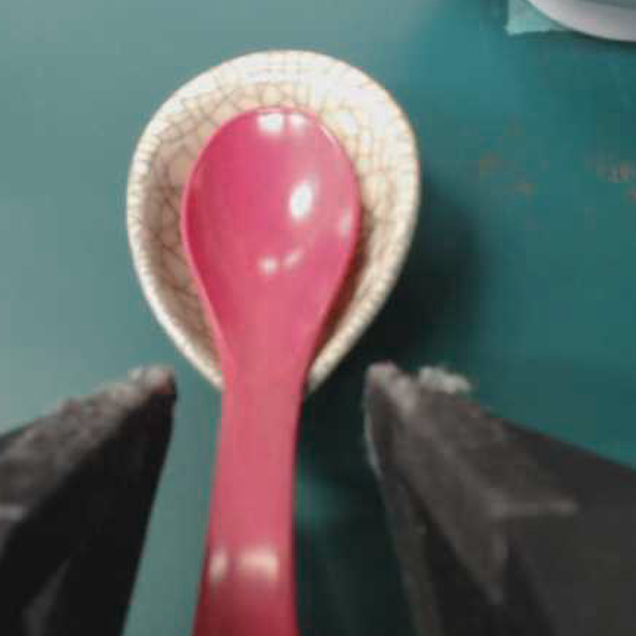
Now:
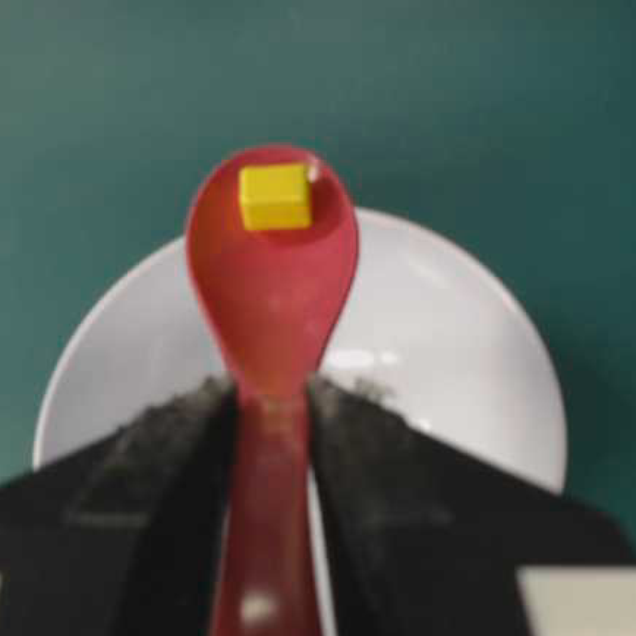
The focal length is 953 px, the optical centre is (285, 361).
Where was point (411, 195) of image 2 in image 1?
out of view
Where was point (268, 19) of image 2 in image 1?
out of view
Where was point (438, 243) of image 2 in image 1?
out of view
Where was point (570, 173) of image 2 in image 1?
out of view
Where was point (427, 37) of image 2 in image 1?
out of view
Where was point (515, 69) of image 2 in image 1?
out of view
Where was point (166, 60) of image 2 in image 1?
out of view
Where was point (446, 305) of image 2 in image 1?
out of view
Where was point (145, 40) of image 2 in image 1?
out of view
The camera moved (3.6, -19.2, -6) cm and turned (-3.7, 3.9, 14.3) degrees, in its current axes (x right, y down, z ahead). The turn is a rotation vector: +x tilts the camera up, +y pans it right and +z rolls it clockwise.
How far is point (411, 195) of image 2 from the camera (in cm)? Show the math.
Same point in image 1: out of view, so can't triangulate
Depth ≈ 35.9 cm
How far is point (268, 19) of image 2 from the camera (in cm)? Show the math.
Same point in image 1: out of view, so can't triangulate
Depth ≈ 40.3 cm
